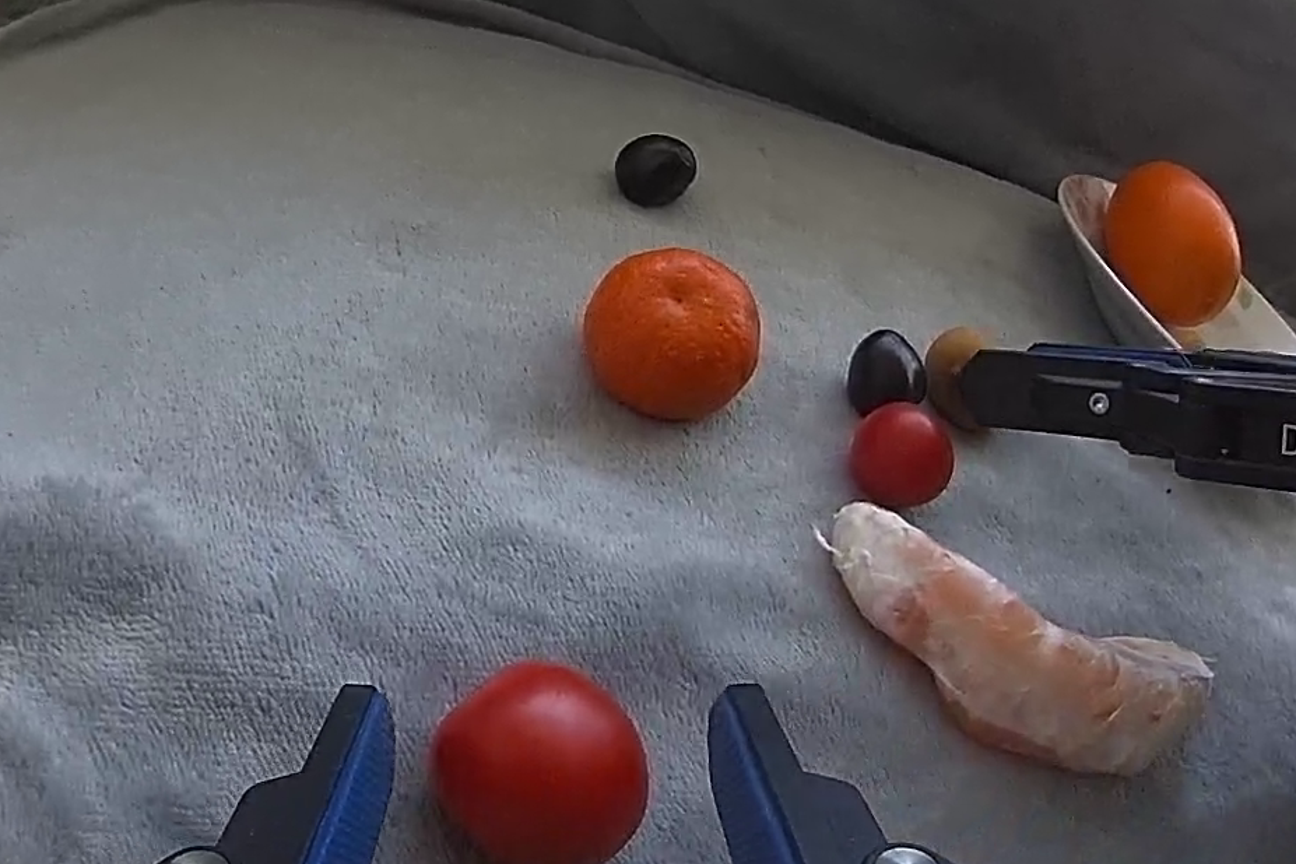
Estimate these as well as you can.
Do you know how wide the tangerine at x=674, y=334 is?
4.0 cm.
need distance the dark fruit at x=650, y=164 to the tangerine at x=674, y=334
9.2 cm.
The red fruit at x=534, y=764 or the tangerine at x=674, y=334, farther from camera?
The tangerine.
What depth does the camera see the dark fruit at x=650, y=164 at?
24.9 cm.
